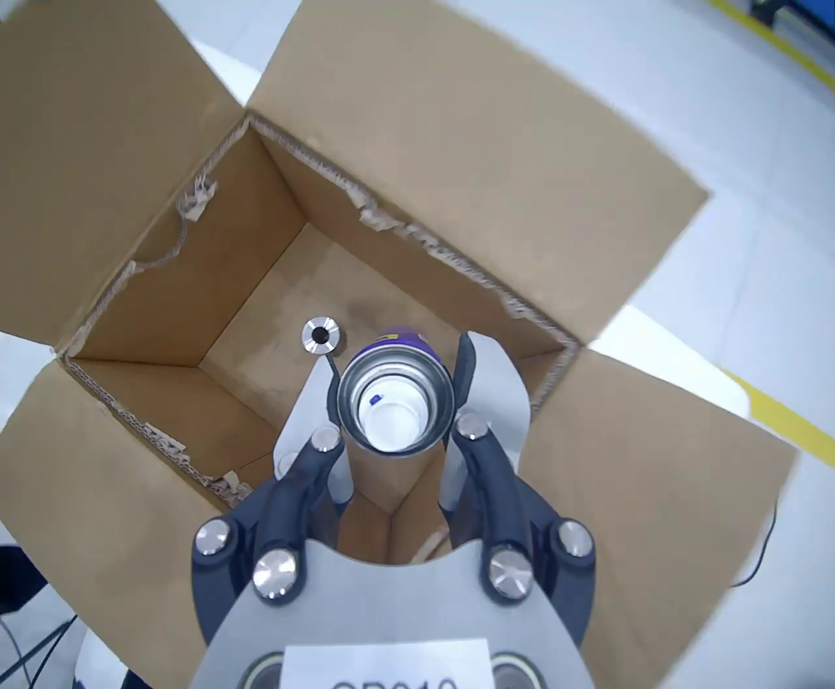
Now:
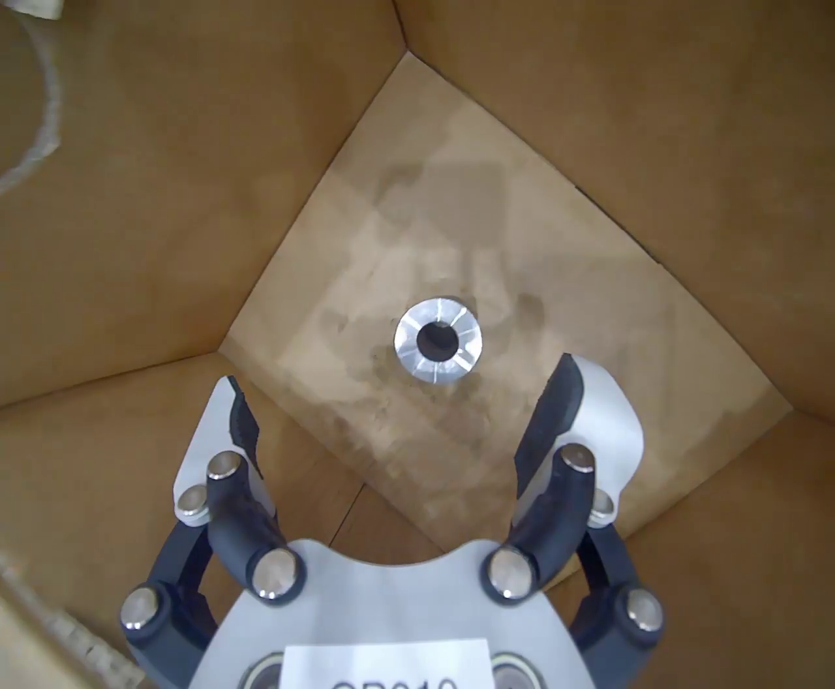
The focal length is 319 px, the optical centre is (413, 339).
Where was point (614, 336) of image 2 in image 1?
[408, 337]
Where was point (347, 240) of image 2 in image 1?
[279, 302]
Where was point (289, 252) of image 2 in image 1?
[248, 309]
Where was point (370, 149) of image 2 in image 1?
[291, 261]
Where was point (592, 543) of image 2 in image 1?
on the gripper
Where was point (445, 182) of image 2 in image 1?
[326, 274]
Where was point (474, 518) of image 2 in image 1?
[353, 450]
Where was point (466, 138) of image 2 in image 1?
[334, 257]
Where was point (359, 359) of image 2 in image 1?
[284, 362]
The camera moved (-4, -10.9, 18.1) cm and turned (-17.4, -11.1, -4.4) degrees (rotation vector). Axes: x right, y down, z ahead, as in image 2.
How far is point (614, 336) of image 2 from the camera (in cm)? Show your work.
In image 1: (408, 337)
Lens distortion: small
Corrected for the turn = (408, 337) rotated by (17.4, 11.1, 4.4) degrees = (476, 238)
Shift in x = 476 - 614 = -138 px
Pixels from centre = 476 - 413 = 63 px
Depth = (focal length * move right - pixels from centre * move ahead) / shift = (319 * (-4) - 63 * 18.1) / (-138) = (-1276 - 1140.3) / (-138) = -2416.3 / (-138) = 17.5 cm
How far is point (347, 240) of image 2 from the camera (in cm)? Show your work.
In image 1: (279, 302)
Lens distortion: small
Corrected for the turn = (279, 302) rotated by (17.4, 11.1, 4.4) degrees = (346, 194)
Shift in y = 194 - 240 = -46 px
Pixels from centre = 194 - 339 = -145 px
Depth = (focal length * move down - pixels from centre * move ahead) / shift = (319 * (-10.9) - (-145) * 18.1) / (-46) = (-3477.1 - (-2624.5)) / (-46) = -852.6 / (-46) = 18.5 cm
